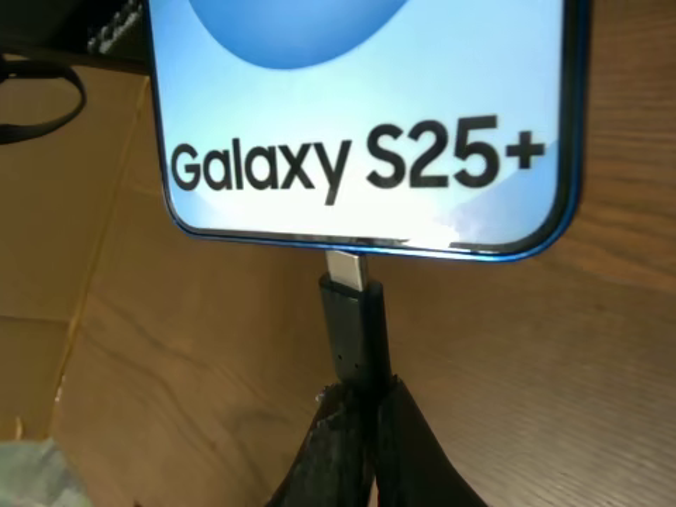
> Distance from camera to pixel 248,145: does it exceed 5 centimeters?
Yep
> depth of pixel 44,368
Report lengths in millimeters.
793 millimeters
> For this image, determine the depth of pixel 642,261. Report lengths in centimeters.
25.3 centimeters
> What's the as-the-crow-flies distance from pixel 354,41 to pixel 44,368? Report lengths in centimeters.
91.5 centimeters
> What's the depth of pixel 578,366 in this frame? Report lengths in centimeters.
26.5 centimeters
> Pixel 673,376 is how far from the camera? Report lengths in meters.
0.233 meters
